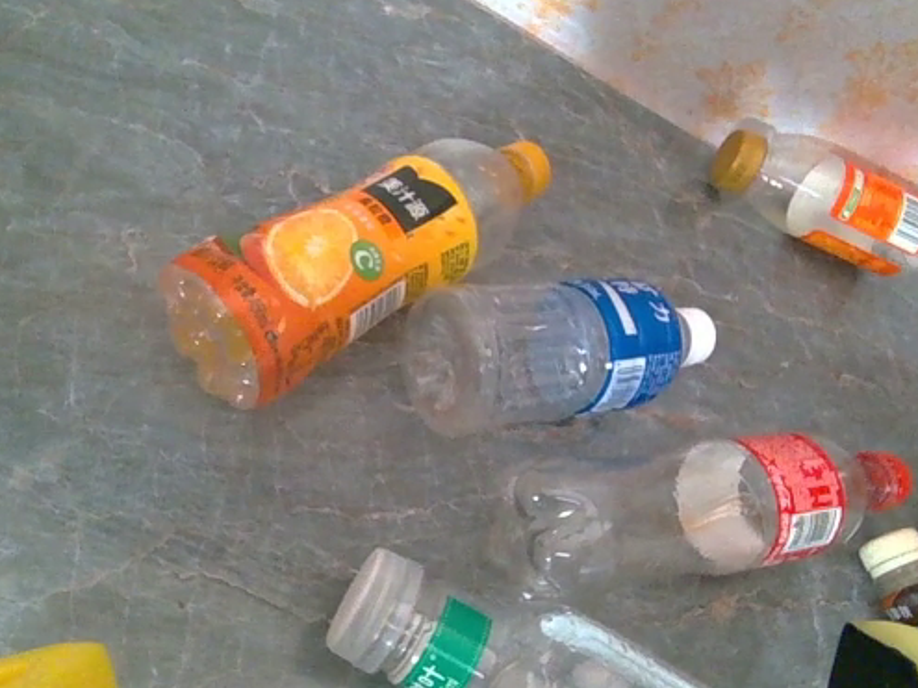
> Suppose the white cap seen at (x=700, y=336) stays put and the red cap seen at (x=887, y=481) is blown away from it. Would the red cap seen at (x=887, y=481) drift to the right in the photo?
yes
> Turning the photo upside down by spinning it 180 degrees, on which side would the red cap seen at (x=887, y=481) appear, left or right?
left
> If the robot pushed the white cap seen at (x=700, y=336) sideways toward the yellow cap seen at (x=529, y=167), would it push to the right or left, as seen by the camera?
left
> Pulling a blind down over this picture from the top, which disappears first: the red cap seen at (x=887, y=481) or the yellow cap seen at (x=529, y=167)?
the yellow cap
